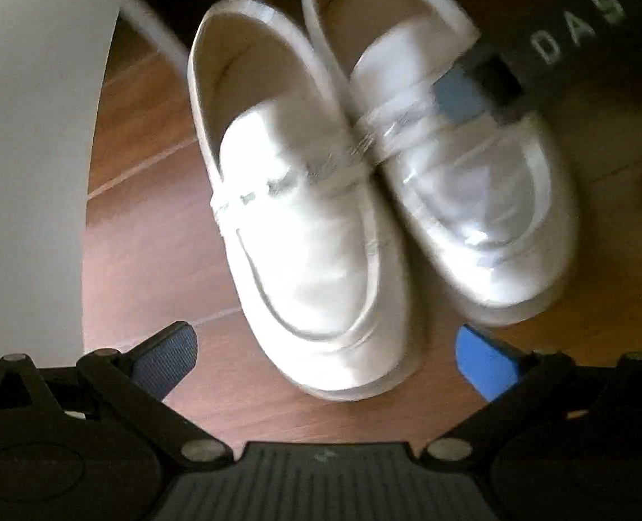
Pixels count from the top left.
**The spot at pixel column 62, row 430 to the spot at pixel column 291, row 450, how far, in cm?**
The distance from the spot at pixel column 62, row 430 to the spot at pixel column 291, row 450 is 4.1 centimetres.

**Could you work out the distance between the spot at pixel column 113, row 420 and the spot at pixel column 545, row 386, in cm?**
Going straight from the spot at pixel column 113, row 420 to the spot at pixel column 545, row 386 covers 9.1 centimetres.

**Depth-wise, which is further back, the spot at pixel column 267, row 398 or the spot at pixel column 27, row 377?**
Depth comparison of the spot at pixel column 267, row 398 and the spot at pixel column 27, row 377: the farther is the spot at pixel column 267, row 398.

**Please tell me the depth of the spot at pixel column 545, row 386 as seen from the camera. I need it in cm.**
The photo places the spot at pixel column 545, row 386 at a depth of 7.8 centimetres.

